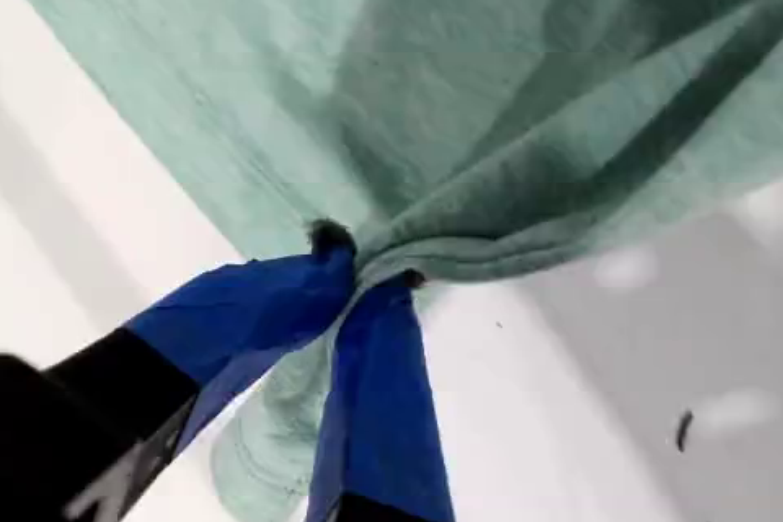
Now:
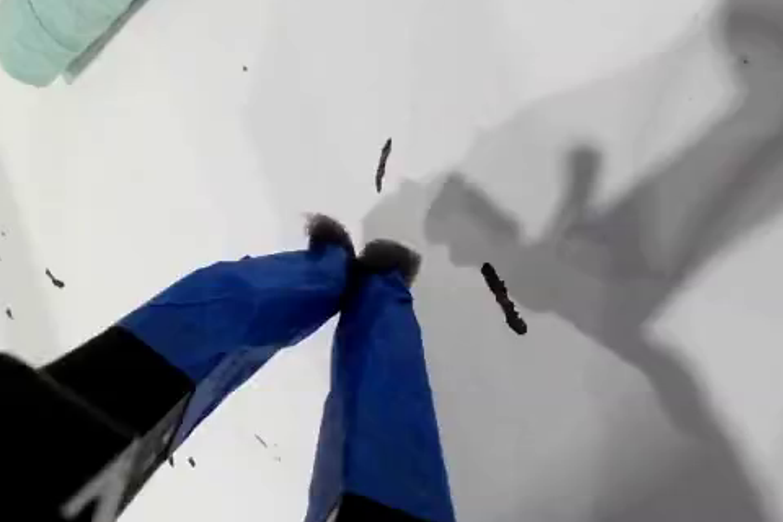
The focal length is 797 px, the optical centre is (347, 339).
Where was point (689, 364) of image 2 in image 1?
out of view
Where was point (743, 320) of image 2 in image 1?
out of view
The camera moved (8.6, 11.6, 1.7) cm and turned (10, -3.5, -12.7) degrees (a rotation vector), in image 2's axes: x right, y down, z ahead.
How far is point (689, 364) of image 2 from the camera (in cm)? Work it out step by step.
In image 1: out of view, so can't triangulate
Depth: about 13.8 cm
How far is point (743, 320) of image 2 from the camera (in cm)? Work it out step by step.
In image 1: out of view, so can't triangulate
Depth: about 13.1 cm
